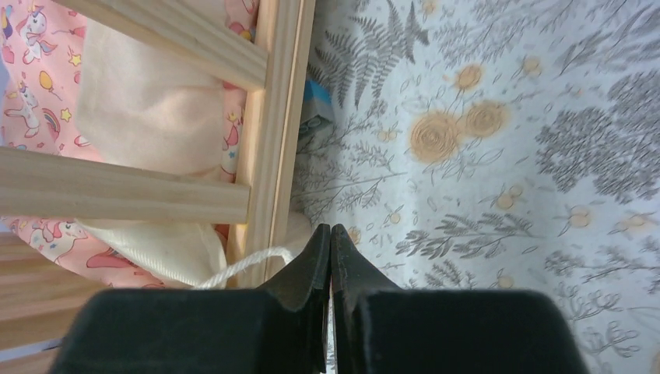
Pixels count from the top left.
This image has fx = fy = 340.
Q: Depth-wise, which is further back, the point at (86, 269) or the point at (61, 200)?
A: point at (86, 269)
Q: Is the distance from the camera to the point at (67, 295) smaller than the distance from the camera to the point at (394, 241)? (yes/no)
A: Yes
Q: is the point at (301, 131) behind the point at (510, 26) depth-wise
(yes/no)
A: Yes
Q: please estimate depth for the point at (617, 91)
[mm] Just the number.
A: 225
